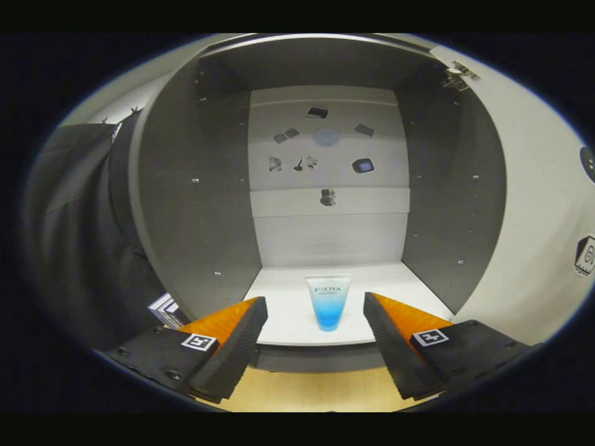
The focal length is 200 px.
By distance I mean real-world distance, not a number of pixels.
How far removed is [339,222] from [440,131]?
13.53 inches

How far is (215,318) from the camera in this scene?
0.109 m

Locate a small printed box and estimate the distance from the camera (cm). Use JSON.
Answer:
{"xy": [166, 310], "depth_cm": 41.2}

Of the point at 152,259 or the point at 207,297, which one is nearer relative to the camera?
the point at 152,259

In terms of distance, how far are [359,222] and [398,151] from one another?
0.769ft

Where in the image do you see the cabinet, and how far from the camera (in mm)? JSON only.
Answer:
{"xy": [203, 186], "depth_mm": 281}

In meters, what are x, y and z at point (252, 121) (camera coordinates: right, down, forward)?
(-0.118, -0.295, 0.444)

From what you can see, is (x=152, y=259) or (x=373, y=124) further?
(x=373, y=124)

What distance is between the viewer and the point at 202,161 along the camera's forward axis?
272mm

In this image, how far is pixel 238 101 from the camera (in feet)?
1.202

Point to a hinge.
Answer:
(457, 74)

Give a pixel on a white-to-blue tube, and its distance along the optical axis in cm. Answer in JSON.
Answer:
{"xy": [328, 302], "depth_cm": 25.4}

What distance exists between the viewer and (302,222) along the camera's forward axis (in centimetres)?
51.3

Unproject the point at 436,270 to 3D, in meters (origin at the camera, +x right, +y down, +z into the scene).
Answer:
(0.277, 0.107, 0.325)

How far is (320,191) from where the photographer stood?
0.483 metres

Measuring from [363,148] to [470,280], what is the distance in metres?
0.399

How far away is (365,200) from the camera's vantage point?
1.569 feet

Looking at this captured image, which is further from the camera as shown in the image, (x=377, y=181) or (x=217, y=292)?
(x=377, y=181)

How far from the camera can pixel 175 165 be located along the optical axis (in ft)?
0.689

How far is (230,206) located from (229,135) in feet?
0.539

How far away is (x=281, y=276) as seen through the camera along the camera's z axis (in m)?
0.497
